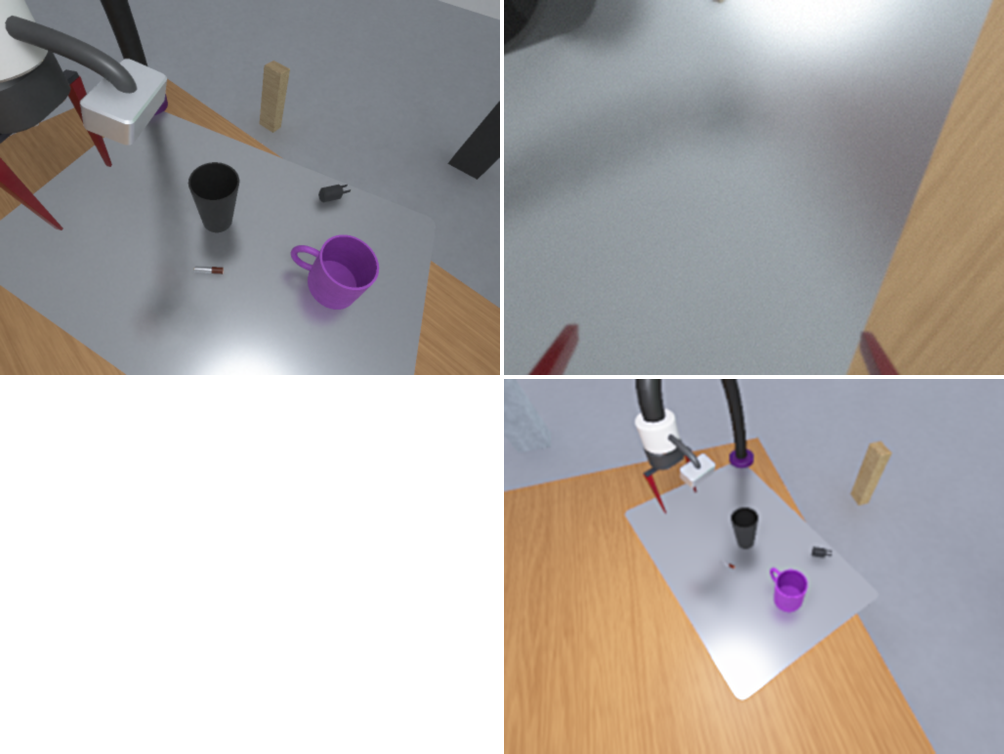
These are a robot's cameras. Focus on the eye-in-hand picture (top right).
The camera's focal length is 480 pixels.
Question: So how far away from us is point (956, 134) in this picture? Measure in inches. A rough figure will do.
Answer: approx. 12 inches

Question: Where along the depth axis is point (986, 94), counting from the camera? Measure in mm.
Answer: approx. 305 millimeters

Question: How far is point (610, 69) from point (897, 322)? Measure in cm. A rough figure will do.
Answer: approx. 26 centimeters

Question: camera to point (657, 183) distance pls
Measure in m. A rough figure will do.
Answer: approx. 0.31 meters

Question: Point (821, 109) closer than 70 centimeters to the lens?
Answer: yep

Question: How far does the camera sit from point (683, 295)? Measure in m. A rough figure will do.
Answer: approx. 0.34 meters

